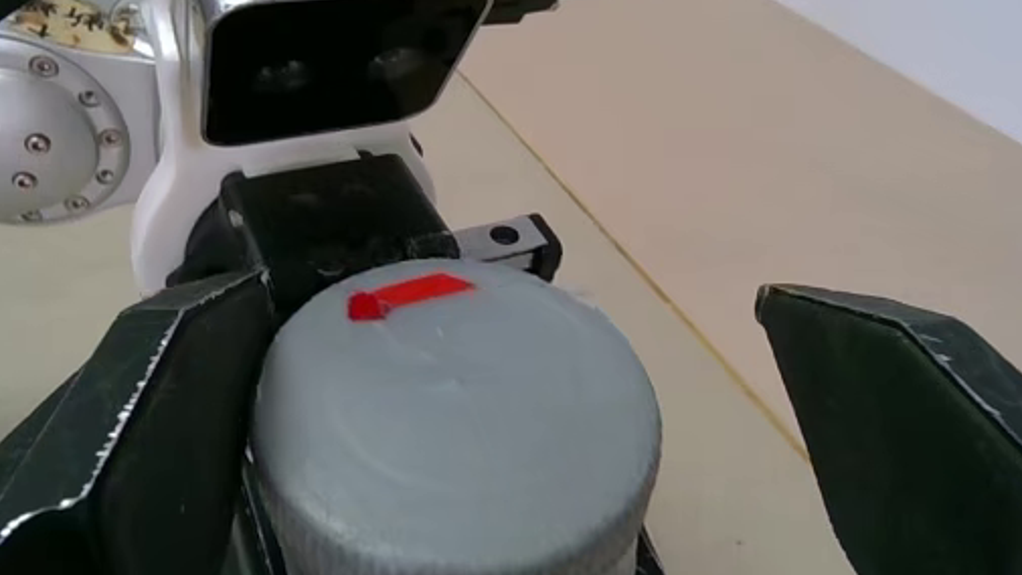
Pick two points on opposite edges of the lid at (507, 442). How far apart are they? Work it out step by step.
Real size ≈ 4.3 cm
Edges: (256, 422), (658, 454)
Apparent size = sqrt((658 - 256)^2 + (454 - 422)^2) = 403 px
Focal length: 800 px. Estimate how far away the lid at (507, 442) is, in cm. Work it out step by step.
Distance from the camera = focal length * real size / apparent size = 800 * 4.3 / 403 = 8.5 cm
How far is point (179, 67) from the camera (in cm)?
12.3
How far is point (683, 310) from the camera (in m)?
0.41
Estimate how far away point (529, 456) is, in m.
0.08
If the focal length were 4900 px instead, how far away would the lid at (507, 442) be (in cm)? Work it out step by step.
Distance from the camera = focal length * real size / apparent size = 4900 * 4.3 / 403 = 52.3 cm
